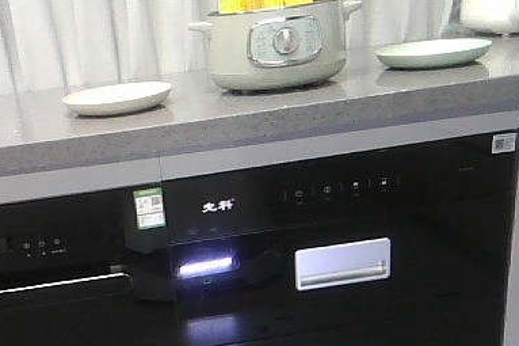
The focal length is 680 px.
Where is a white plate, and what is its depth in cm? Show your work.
Position in the image: (133, 97)
Edge pixels: (69, 106), (168, 92)
Size in pixels = sqrt((168 - 69)**2 + (106 - 92)**2) = 100 px
Physical size ~ 16.9 cm
Distance from the camera = focal length * physical size / size in pixels = 680 * 16.9 / 100 = 114.9 cm
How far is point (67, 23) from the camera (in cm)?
156.7
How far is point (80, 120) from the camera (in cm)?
114.3
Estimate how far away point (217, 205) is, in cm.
109.4
